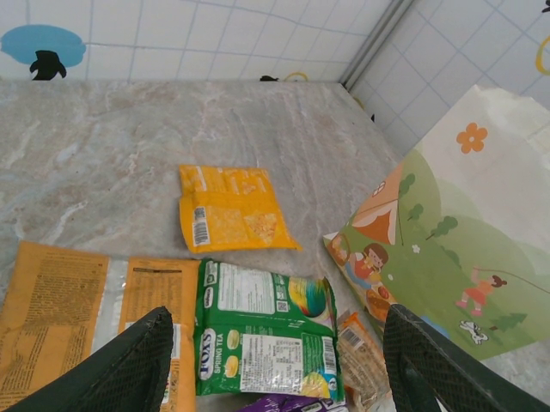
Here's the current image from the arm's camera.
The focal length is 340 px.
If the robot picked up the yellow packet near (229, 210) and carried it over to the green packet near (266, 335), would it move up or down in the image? down
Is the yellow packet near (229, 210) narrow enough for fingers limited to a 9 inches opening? yes
